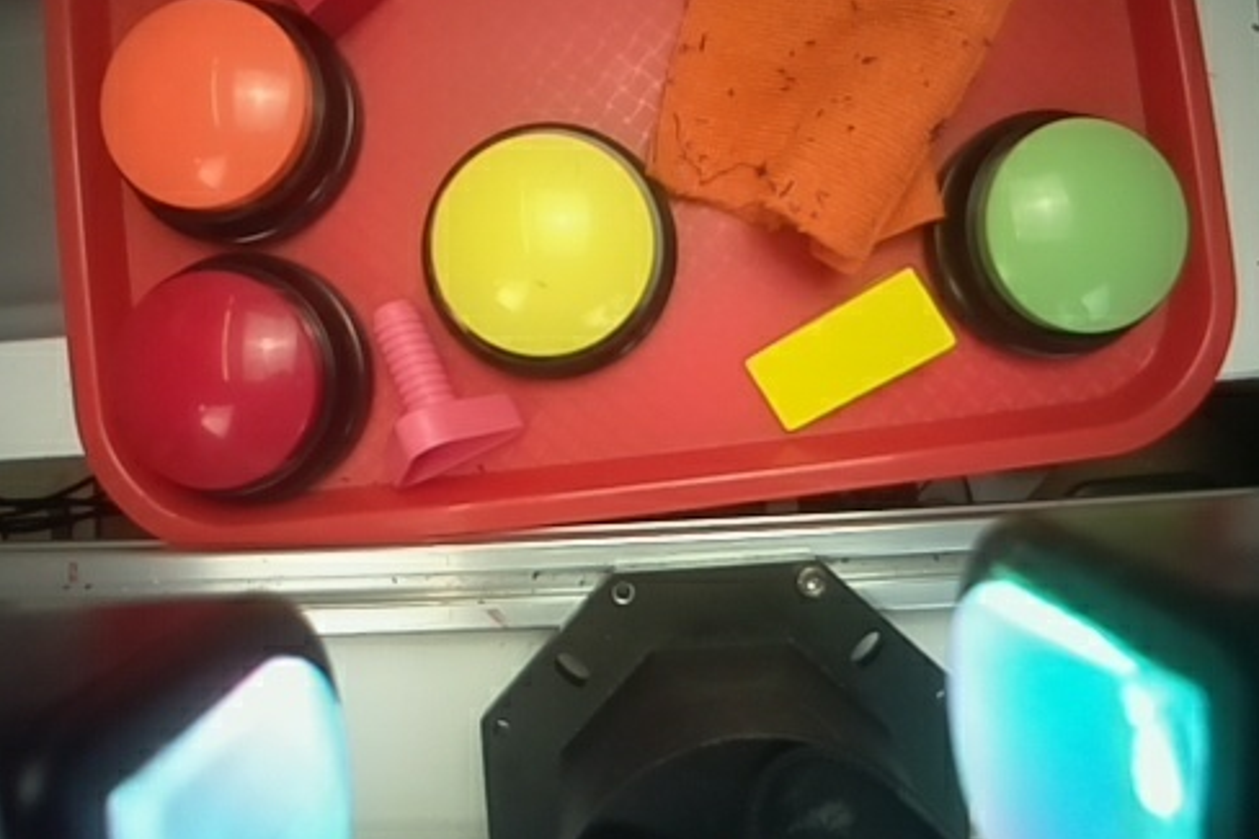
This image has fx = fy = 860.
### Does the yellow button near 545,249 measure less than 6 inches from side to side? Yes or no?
yes

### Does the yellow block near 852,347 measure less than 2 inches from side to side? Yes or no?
yes

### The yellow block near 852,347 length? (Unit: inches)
around 2.6 inches

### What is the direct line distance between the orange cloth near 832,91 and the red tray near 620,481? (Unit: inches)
About 5.7 inches, straight-line.

